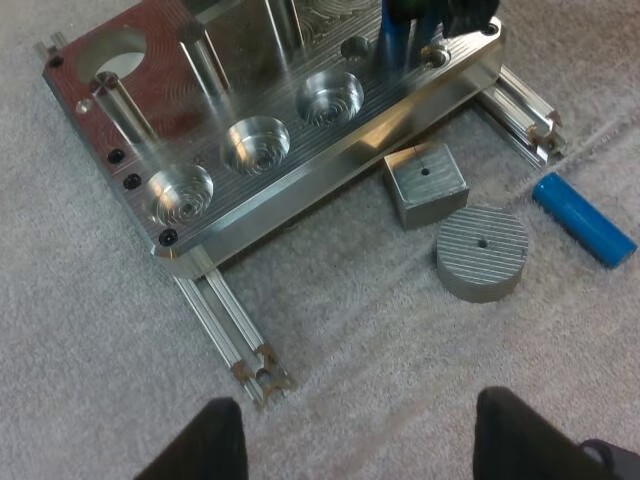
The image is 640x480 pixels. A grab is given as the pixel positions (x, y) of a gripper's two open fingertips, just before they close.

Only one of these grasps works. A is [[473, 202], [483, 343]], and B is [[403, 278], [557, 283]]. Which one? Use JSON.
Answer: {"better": "B", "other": "blocked"}

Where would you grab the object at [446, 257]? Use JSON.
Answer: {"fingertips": [[417, 249], [541, 272]]}

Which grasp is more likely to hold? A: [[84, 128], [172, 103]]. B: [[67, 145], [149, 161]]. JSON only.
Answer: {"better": "A", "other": "misses"}

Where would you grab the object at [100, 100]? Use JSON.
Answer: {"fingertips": [[98, 135], [156, 99]]}

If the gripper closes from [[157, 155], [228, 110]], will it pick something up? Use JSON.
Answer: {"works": false, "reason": "misses"}

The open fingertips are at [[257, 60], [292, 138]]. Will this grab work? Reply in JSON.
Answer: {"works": false, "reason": "misses"}

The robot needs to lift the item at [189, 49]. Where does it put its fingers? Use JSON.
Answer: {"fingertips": [[178, 83], [238, 57]]}

